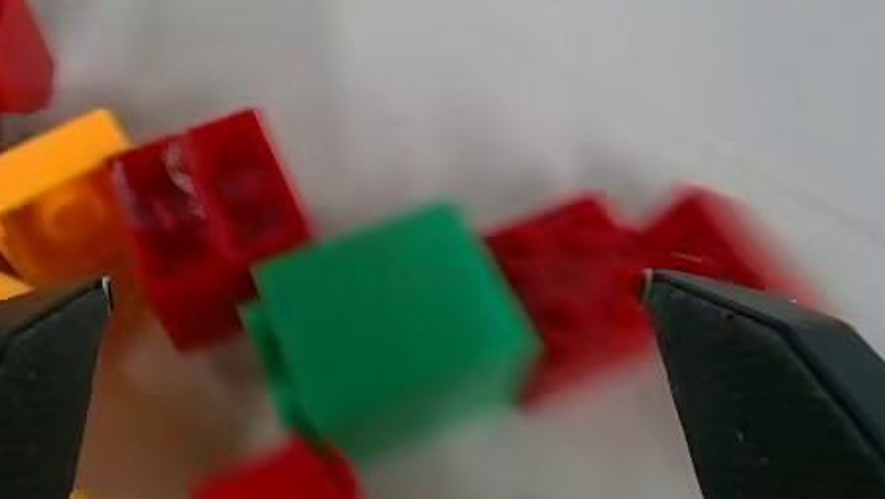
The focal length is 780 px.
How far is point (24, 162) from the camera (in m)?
0.14
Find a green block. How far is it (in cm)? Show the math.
Location: (391, 334)
Endpoints: (271, 378), (507, 285)
Size in the image = √((507 - 271)² + (378 - 285)²) = 254 px
True size ≈ 4.0 cm
Depth = focal length · true size / size in the image = 780 · 4.0 / 254 = 12.3 cm
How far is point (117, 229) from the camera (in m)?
0.15
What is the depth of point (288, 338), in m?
0.12
